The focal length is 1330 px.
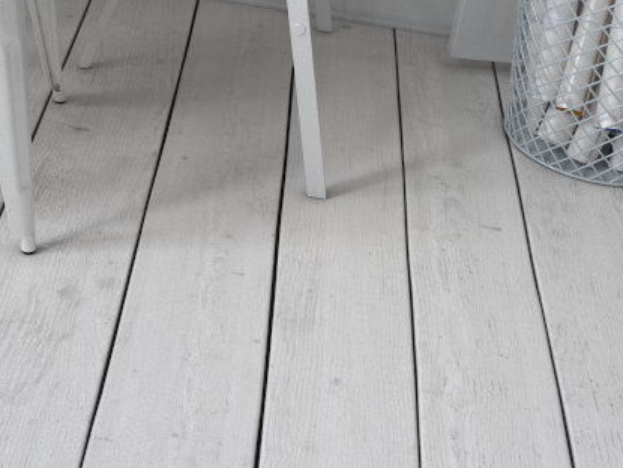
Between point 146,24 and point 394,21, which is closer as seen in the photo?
point 146,24

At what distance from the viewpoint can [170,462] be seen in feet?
4.50

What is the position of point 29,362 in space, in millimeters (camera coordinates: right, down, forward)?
(-304, 140, 1476)

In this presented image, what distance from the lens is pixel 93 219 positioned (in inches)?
68.1

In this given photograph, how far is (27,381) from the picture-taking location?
4.75ft

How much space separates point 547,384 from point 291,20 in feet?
1.85

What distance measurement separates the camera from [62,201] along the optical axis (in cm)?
175

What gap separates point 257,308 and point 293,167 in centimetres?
35

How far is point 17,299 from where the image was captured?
157cm

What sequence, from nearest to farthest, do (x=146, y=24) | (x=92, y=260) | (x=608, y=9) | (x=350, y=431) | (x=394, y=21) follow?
1. (x=350, y=431)
2. (x=92, y=260)
3. (x=608, y=9)
4. (x=146, y=24)
5. (x=394, y=21)

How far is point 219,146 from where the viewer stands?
6.35ft

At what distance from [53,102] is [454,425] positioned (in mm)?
830

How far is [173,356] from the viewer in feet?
4.98

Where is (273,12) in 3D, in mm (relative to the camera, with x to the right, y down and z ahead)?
(-64, -388, 2362)

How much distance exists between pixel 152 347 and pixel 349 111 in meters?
0.69

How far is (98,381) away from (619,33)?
95 cm

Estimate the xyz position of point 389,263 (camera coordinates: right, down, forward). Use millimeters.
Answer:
(102, 38, 1741)

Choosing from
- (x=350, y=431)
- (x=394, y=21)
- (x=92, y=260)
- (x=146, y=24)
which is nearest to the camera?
(x=350, y=431)

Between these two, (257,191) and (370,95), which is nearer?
(257,191)

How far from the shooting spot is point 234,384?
4.88 ft

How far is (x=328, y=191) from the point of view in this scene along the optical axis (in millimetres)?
1872

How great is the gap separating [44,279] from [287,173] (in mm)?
427

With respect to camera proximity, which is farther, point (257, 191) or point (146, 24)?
point (146, 24)
